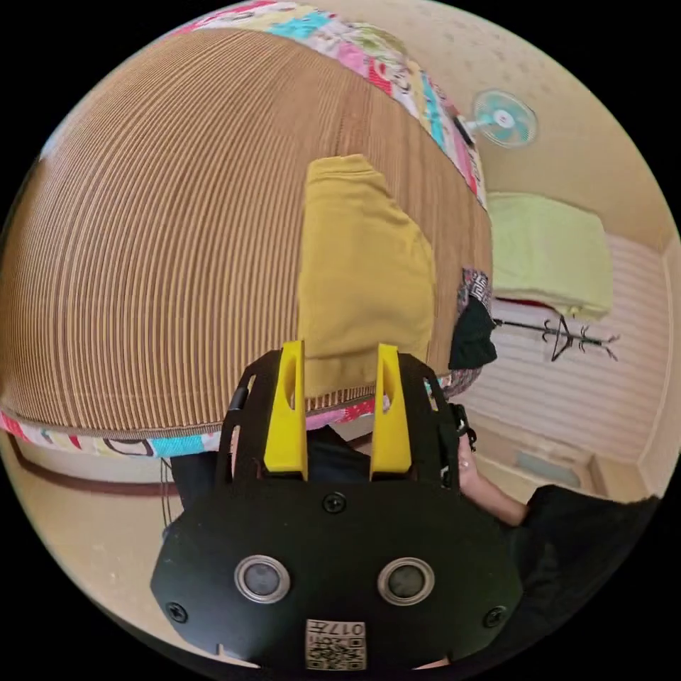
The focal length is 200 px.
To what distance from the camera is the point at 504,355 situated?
6.301 feet

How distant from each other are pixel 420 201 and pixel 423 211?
30mm

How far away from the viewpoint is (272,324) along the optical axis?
0.24 m

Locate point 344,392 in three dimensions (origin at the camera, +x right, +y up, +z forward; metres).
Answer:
(0.000, -0.080, 0.349)

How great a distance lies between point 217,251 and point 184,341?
10.9 cm

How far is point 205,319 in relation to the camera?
194mm

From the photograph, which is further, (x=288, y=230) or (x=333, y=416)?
(x=333, y=416)

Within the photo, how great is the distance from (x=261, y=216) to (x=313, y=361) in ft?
0.68

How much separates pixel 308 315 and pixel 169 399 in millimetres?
208

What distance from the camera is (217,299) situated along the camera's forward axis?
0.20 metres

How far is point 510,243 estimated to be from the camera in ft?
4.48

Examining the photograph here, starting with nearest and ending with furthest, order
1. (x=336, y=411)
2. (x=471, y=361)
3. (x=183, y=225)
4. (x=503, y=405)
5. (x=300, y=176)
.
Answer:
(x=183, y=225) → (x=300, y=176) → (x=336, y=411) → (x=471, y=361) → (x=503, y=405)

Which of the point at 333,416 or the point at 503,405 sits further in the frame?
the point at 503,405

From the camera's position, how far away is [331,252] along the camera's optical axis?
0.879 ft

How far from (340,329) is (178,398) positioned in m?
0.24

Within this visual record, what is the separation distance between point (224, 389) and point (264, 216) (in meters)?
0.22

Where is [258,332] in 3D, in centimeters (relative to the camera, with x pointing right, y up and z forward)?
(-10.7, 1.9, 23.5)

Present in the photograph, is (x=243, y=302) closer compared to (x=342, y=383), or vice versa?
(x=243, y=302)

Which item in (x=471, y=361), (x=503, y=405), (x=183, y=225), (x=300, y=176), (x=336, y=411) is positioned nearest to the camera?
(x=183, y=225)

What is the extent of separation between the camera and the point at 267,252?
0.736 feet

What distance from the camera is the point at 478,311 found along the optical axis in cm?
59.8

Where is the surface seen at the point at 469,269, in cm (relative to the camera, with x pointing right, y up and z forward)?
(48.1, 30.1, 64.3)

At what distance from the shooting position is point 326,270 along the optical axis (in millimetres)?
268
